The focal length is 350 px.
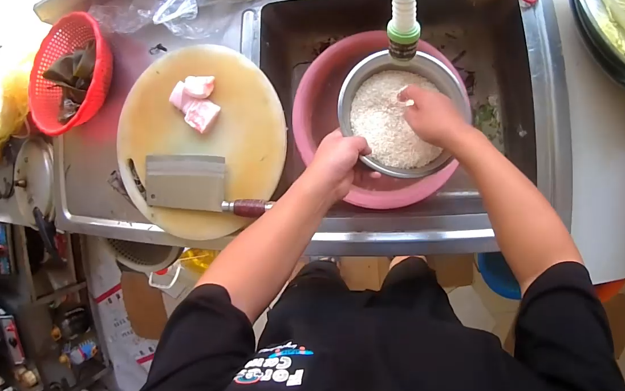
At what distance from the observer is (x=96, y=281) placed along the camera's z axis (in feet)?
5.65

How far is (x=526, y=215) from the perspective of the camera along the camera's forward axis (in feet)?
1.10

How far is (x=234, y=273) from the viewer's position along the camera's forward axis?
381mm

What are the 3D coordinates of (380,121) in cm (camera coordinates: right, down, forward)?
(10.9, -11.7, 54.9)

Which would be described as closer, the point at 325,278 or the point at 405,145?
the point at 405,145

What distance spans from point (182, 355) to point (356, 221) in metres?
0.43

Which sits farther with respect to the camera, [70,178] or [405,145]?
[70,178]

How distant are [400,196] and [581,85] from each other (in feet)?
1.39

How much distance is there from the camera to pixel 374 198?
0.69 metres

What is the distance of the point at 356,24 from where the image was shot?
3.213ft

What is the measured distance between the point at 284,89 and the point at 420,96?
1.319 feet

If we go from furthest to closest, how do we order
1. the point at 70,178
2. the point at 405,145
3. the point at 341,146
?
the point at 70,178 → the point at 405,145 → the point at 341,146

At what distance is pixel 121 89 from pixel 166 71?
0.580ft

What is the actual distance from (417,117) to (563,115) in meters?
0.31

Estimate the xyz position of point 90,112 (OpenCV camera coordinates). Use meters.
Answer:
(-0.481, -0.163, 0.633)

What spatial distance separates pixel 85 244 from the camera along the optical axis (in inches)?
66.65

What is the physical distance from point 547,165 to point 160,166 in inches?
28.50

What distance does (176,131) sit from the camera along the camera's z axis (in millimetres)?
628

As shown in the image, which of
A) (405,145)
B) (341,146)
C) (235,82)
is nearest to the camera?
(341,146)

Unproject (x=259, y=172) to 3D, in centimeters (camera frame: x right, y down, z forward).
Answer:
(-9.4, -4.0, 61.8)

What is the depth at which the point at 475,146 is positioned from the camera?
0.39 m

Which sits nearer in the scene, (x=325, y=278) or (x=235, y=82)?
(x=235, y=82)

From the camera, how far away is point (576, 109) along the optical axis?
0.50 meters
